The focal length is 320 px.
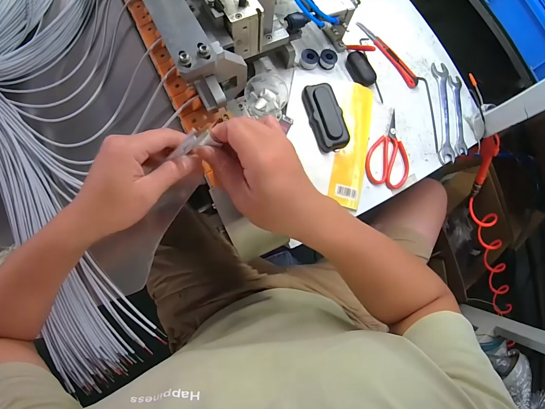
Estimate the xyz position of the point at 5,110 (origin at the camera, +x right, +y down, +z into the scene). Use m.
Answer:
(-0.328, -0.117, 0.274)

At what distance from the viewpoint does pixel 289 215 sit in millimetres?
264

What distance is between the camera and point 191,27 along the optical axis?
0.896 feet

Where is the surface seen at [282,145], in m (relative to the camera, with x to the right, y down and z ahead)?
(0.010, -0.051, 0.270)

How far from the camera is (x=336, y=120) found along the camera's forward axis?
0.463 m

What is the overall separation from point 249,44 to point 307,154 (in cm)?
19.4

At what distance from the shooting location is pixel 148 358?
1.112ft

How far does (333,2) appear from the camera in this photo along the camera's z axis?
39.8 centimetres

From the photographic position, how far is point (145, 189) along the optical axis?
241mm

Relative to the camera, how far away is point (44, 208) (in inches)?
12.40

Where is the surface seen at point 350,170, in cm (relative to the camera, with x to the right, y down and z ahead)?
(12.4, -5.2, 48.6)

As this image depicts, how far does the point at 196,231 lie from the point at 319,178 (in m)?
0.243

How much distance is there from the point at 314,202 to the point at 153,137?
14.8 centimetres

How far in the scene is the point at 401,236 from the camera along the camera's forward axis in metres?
0.616

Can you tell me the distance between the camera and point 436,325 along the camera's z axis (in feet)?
0.937

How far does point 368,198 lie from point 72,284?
0.442 metres

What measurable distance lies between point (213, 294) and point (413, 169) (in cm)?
39.9

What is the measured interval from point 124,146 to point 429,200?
608 millimetres
